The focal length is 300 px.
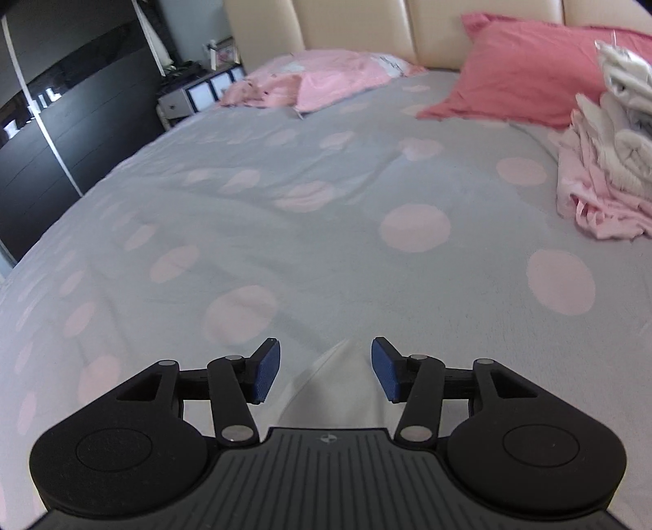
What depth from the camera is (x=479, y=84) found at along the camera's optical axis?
44.7 cm

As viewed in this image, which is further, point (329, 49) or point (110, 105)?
point (110, 105)

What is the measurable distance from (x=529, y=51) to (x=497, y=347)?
1.912ft

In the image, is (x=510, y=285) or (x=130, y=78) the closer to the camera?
(x=510, y=285)

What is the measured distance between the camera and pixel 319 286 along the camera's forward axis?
0.260 metres

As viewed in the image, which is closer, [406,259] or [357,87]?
[406,259]

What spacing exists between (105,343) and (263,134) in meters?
0.513

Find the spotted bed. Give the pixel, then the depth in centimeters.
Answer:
(285,196), 38.0 centimeters

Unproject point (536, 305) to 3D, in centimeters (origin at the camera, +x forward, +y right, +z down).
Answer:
(19.0, 15.6, 2.6)

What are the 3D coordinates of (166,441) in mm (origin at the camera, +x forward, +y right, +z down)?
(53, -36, 38)

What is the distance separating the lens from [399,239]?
27.6 cm

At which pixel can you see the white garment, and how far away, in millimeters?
(338, 391), 190 millimeters

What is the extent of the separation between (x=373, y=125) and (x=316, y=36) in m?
0.739

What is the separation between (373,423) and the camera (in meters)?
0.166

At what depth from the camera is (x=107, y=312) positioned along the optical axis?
0.313m

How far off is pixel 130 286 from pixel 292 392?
0.280 metres

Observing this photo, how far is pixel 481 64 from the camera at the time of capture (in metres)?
0.452

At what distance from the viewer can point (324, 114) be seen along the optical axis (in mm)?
600

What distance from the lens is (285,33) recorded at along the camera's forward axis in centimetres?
92.8
